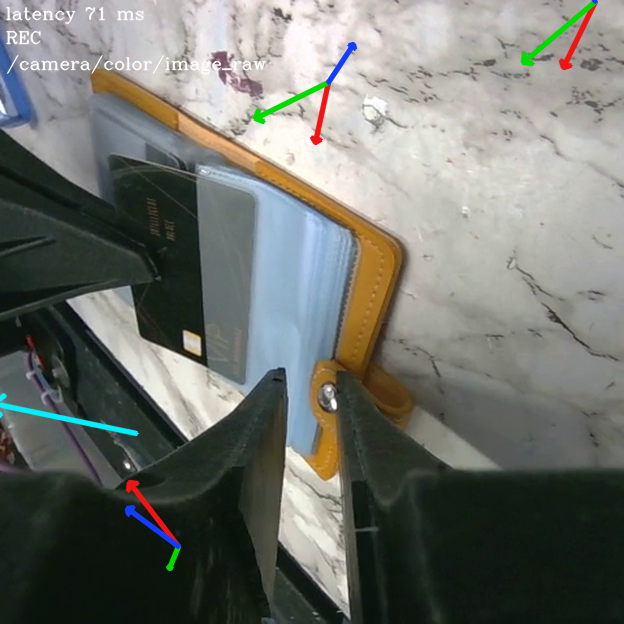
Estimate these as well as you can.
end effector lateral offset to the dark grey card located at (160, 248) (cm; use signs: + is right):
-5.6
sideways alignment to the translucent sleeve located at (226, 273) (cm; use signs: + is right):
-3.1
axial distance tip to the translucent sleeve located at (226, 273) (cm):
4.5
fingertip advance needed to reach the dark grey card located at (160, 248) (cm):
5.8
